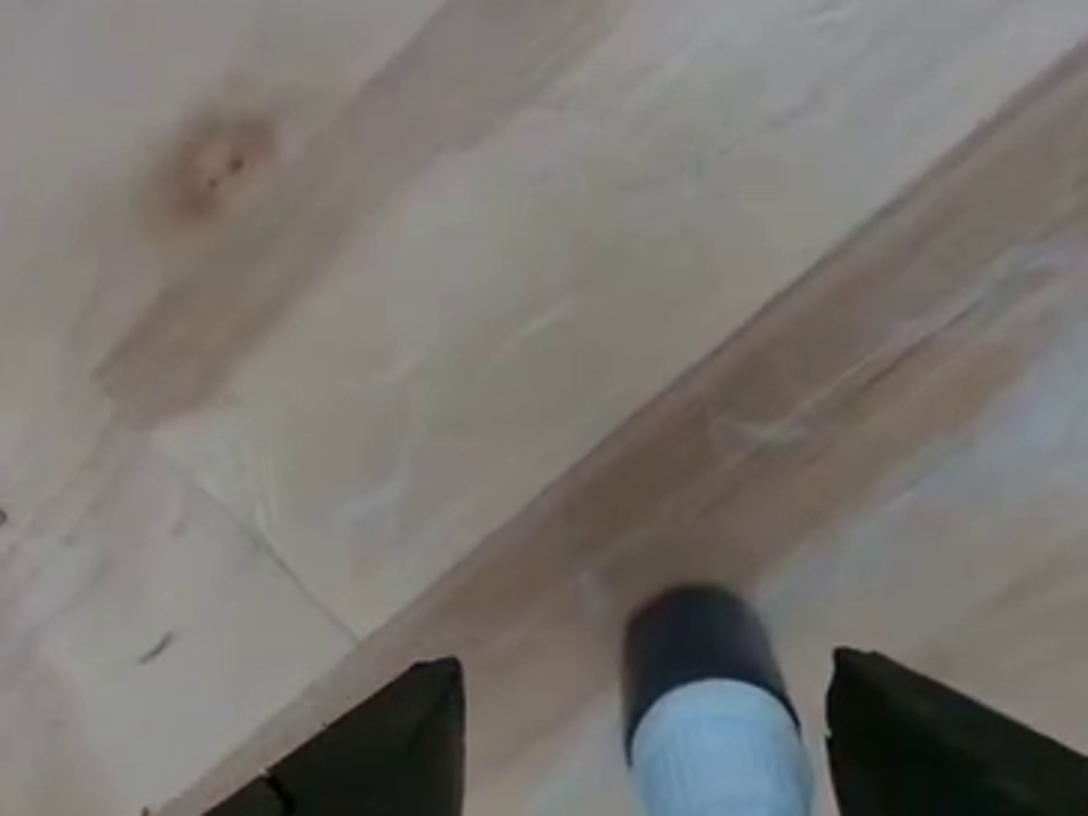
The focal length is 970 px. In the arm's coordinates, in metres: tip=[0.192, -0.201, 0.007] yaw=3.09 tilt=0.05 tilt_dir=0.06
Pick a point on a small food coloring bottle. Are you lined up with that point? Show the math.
Small food coloring bottle: at (718, 754)
Spot straight below the gripper: (638, 677)
Error right in the image: about 0.007 m
Error up in the image: about 0.001 m
Image right, in the arm's axes = (cos(yaw), sin(yaw)) = (cos(3.09), sin(3.09)) = (-0.999, 0.052)
Image up, in the arm's axes = (-sin(yaw), cos(yaw)) = (-0.052, -0.999)
Move = error right * image right + error up * image up = 0.007 * (-0.999, 0.052) + 0.001 * (-0.052, -0.999) = (-0.007, -0.001) m
New position = tip + move = (0.192, -0.201) + (-0.007, -0.001) = (0.185, -0.202) m
Length of the move = sqrt((-0.007)^2 + (-0.001)^2) = 0.007 m
Lined up (within 0.02 m)? 0.007 < 0.02, so yes
